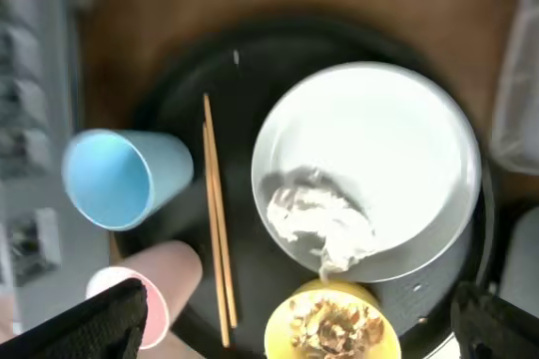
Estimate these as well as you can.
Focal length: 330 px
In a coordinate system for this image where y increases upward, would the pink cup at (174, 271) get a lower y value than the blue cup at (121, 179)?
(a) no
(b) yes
b
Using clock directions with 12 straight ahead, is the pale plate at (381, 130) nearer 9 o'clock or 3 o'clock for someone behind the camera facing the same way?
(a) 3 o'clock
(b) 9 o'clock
a
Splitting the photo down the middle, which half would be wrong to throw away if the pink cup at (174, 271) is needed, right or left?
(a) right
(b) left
b
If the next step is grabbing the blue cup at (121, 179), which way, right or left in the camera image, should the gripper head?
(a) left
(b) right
a
